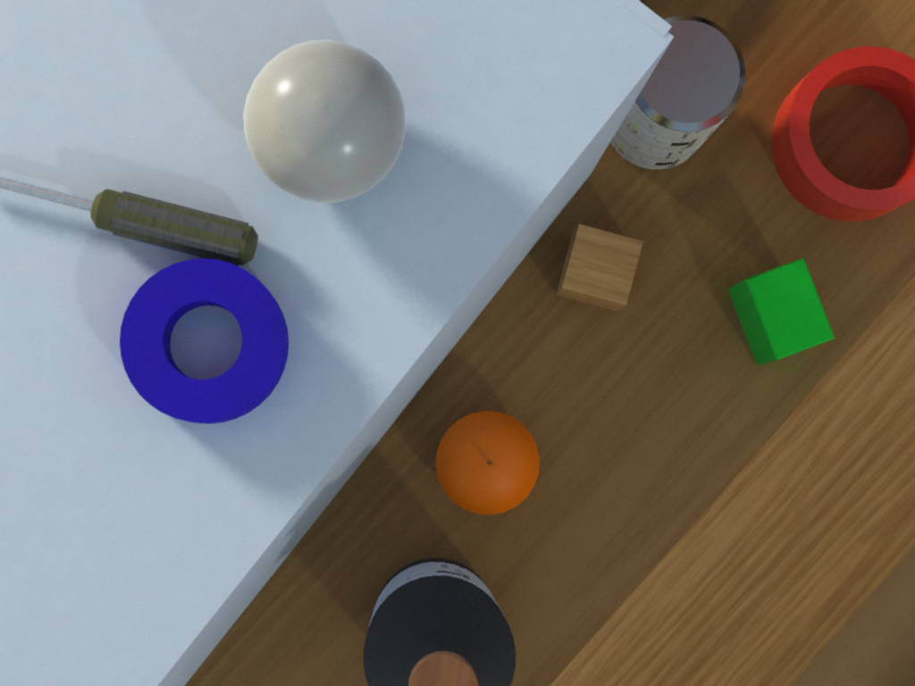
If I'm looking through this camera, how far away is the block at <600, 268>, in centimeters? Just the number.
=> 94.4
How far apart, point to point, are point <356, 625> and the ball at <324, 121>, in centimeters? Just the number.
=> 44.9
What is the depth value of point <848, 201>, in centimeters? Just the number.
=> 94.2
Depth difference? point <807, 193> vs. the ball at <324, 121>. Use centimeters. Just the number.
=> 36.8
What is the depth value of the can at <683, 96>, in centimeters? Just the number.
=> 86.9
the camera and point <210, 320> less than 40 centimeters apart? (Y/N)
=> N
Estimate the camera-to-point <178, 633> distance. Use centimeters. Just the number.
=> 64.4
